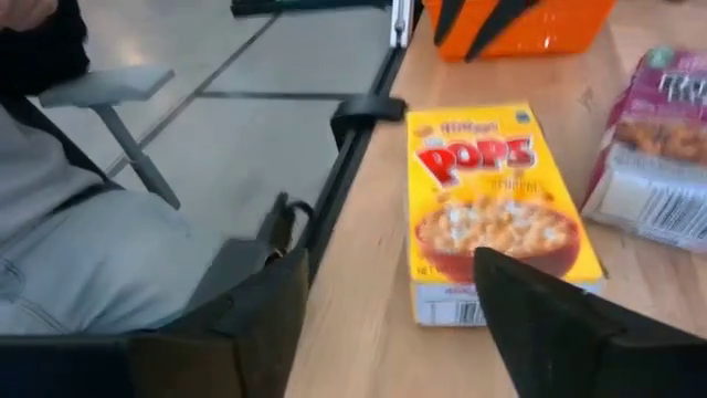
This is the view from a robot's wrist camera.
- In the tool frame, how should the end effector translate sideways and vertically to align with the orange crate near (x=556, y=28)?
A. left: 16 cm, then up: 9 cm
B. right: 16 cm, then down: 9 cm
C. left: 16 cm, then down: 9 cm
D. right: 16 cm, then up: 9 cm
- D. right: 16 cm, then up: 9 cm
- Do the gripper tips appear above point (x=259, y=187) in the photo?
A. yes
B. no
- B. no
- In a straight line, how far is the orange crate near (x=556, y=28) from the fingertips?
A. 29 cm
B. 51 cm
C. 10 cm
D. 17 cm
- A. 29 cm
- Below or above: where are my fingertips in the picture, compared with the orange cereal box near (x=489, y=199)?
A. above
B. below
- B. below
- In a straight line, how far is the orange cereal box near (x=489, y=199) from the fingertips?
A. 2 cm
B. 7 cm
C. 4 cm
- B. 7 cm
